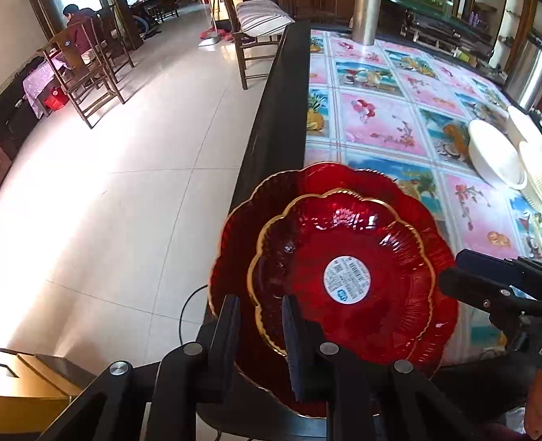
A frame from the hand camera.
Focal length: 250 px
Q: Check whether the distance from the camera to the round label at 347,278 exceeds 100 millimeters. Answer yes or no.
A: Yes
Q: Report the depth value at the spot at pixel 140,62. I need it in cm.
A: About 236.2 centimeters
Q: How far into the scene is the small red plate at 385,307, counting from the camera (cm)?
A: About 18.5 centimeters
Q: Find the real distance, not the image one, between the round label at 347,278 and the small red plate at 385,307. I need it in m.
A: About 0.043 meters
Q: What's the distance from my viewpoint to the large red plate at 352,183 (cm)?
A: About 21.2 centimeters
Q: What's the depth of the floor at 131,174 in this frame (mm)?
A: About 1331 millimeters
